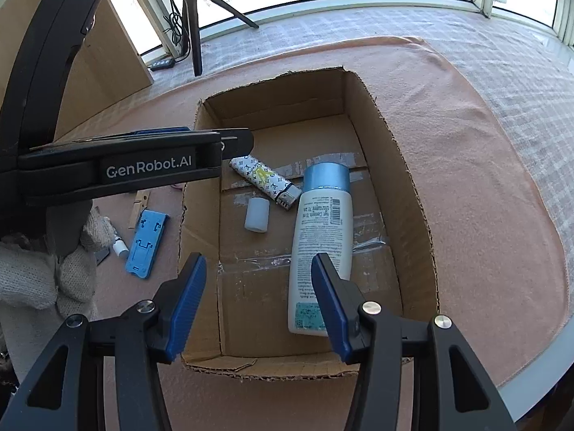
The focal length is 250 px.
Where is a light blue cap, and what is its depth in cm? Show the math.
Position in the image: (320, 174)
Edge pixels: (303, 177), (349, 177)
Size in pixels = 349 - 303 = 46 px
Real size ≈ 4.0 cm
Depth = focal length × real size / size in pixels = 250 × 4.0 / 46 = 21.7 cm
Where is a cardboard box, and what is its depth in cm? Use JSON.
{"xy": [307, 117], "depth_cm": 27.8}
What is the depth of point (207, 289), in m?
0.196
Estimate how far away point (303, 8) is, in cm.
44.8
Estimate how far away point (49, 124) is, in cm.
7.3
